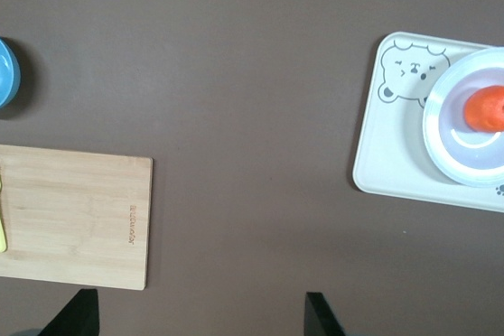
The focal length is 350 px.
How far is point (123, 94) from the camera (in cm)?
58.8
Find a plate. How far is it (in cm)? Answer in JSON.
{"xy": [443, 154], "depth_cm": 59.3}
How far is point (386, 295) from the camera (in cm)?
63.5
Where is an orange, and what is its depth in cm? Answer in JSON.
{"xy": [489, 107], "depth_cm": 52.7}
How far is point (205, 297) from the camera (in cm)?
64.1
